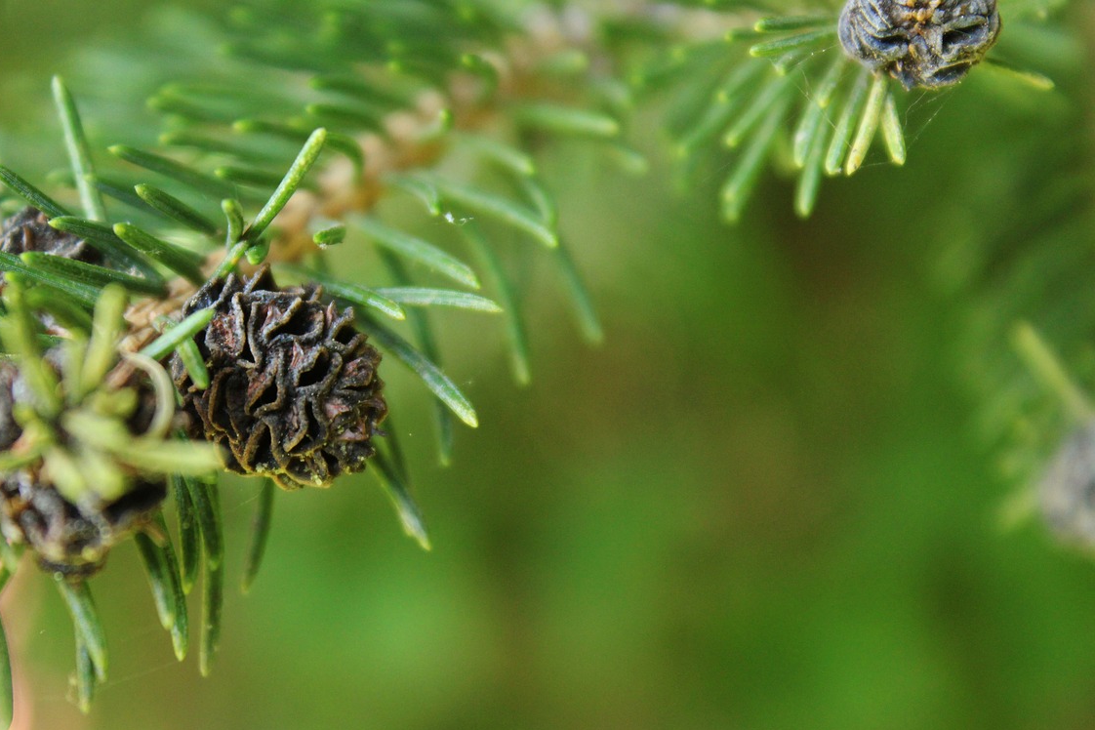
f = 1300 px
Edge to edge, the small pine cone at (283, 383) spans 0.7 in.
